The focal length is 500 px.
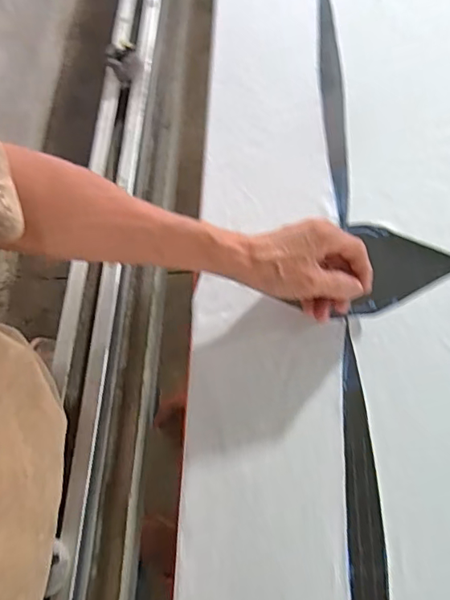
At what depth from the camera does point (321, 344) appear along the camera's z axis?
48.9cm

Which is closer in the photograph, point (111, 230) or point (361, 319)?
point (111, 230)

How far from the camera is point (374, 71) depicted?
1.904ft

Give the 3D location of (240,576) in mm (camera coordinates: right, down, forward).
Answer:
(17, 212, 442)

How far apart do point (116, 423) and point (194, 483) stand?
9.0 centimetres

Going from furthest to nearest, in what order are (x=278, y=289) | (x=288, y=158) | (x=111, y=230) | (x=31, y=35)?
(x=31, y=35), (x=288, y=158), (x=278, y=289), (x=111, y=230)

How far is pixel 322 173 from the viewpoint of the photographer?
1.770ft

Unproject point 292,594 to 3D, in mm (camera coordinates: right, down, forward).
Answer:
(57, 224, 433)

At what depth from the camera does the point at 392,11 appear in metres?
0.594

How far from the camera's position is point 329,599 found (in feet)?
1.402

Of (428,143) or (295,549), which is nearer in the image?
(295,549)

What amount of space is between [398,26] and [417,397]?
1.527 feet

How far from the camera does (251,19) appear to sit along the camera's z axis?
63.8 centimetres

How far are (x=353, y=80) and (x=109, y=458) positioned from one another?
19.47 inches

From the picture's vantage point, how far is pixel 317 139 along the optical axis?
555mm

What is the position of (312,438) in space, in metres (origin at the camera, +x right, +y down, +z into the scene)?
(0.080, 0.119, 0.463)

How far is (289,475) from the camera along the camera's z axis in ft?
1.498

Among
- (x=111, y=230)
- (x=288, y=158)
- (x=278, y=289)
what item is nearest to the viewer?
(x=111, y=230)

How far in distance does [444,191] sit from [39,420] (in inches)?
17.00

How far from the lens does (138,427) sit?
1.649 ft

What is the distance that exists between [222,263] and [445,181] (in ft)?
0.913

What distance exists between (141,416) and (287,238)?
21.6cm

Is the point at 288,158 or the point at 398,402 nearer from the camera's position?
the point at 398,402
